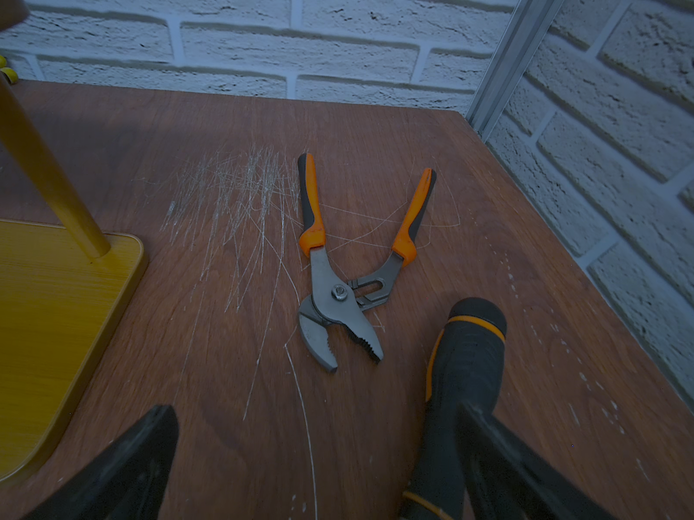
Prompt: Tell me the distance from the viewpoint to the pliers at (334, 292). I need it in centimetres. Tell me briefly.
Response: 18.6cm.

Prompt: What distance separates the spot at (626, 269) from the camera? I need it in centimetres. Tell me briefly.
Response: Estimated at 27.0cm.

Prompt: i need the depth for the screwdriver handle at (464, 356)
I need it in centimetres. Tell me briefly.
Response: Depth: 16.3cm.

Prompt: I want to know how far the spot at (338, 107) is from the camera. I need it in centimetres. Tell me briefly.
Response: 37.2cm or so.

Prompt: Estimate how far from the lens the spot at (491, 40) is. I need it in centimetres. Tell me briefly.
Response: 39.8cm from the camera.

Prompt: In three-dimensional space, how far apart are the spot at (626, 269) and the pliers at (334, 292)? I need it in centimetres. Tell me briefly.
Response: Best guess: 25.4cm.

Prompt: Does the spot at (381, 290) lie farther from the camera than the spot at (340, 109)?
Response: No.

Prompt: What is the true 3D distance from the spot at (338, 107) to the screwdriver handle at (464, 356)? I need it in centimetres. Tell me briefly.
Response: Best guess: 31.9cm.

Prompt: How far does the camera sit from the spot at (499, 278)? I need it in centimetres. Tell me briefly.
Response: Approximately 24.9cm.

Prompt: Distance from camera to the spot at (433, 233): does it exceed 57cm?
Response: No.

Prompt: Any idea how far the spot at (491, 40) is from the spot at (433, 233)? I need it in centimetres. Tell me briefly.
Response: I'd say 30.2cm.

